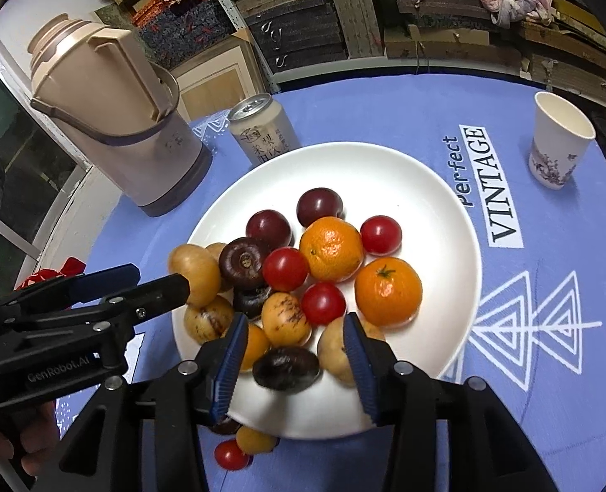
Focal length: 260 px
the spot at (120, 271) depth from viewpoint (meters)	0.15
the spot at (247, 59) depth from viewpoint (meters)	0.91
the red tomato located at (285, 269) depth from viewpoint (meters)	0.17
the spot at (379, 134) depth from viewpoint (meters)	0.28
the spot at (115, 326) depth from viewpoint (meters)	0.07
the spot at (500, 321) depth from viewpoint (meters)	0.14
